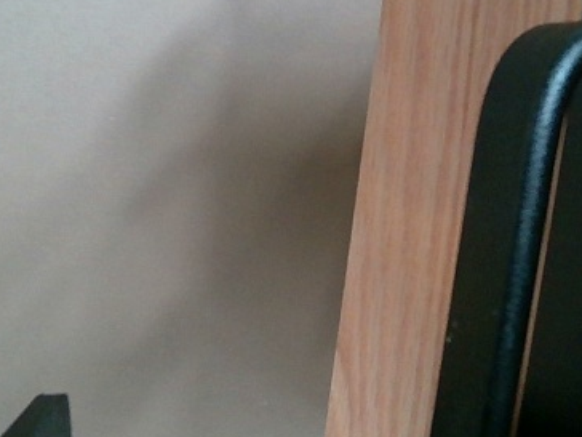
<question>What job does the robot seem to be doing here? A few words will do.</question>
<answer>Can't tell from this view</answer>
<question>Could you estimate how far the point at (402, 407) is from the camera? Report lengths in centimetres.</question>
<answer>approximately 17.2 centimeters</answer>
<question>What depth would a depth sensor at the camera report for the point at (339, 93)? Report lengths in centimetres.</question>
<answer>approximately 37.7 centimeters</answer>
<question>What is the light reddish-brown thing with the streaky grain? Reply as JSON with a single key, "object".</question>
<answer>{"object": "wood or wood-look strip"}</answer>
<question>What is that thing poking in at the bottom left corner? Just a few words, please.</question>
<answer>Probably a dark gripper fingertip</answer>
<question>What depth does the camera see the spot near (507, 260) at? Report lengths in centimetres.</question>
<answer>approximately 10.3 centimeters</answer>
